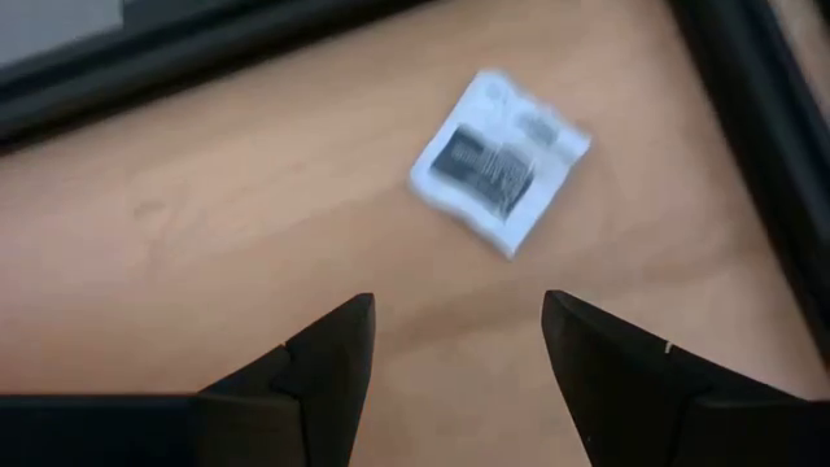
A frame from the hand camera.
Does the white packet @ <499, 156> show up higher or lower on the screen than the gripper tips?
In the picture, the white packet @ <499, 156> appears higher than the gripper tips.
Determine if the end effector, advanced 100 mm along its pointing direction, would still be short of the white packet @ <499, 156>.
No
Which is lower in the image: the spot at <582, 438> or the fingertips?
The spot at <582, 438> is lower in the image.
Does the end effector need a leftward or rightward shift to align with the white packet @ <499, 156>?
I'm going with right.
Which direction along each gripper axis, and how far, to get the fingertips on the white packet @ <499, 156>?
Shift 21 mm to the right, 28 mm up and 65 mm forward.
